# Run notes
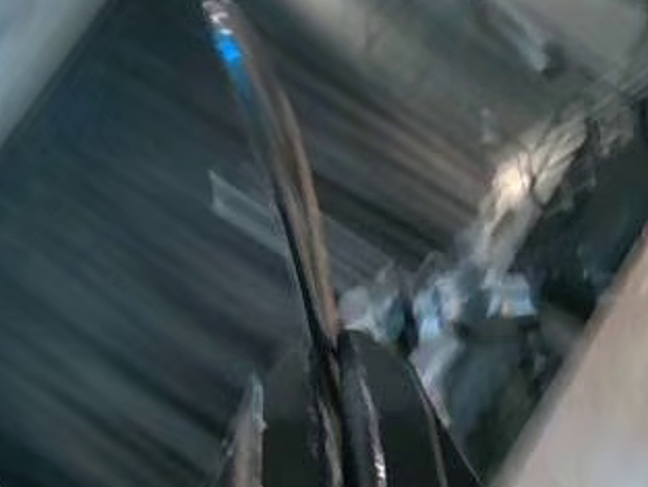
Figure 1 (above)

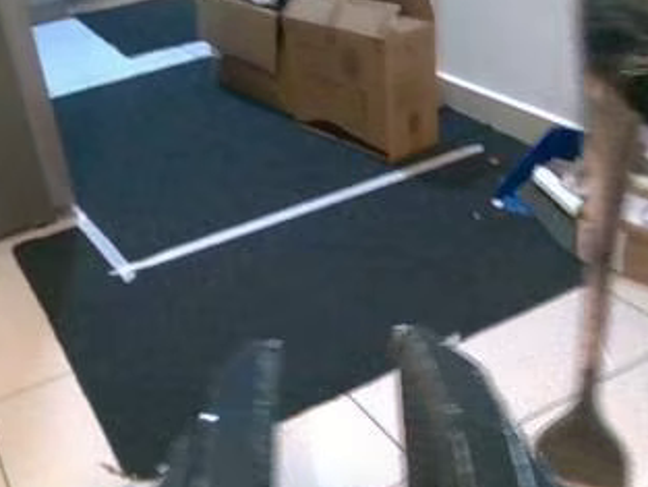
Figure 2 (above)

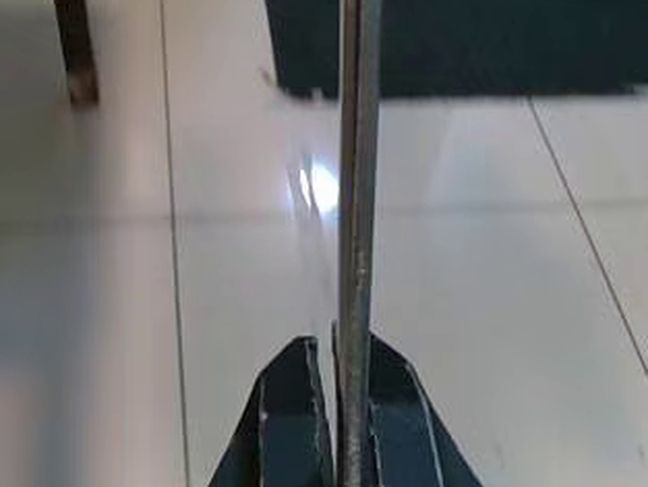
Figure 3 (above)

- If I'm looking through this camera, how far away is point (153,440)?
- 86.2 centimetres
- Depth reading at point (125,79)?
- 117.7 centimetres
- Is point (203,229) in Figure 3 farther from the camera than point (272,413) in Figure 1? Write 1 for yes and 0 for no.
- 1
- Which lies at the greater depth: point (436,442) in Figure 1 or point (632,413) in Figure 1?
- point (632,413) in Figure 1
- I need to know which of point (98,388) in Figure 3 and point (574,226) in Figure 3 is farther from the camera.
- point (574,226) in Figure 3
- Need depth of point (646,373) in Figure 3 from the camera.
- 99.6 centimetres
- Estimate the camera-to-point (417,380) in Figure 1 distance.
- 8.8 centimetres
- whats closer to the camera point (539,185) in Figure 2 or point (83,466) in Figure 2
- point (83,466) in Figure 2
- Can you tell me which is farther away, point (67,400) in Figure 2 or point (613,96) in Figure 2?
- point (67,400) in Figure 2
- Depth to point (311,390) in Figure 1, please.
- 8.4 centimetres
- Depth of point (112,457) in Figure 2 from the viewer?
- 125.3 centimetres
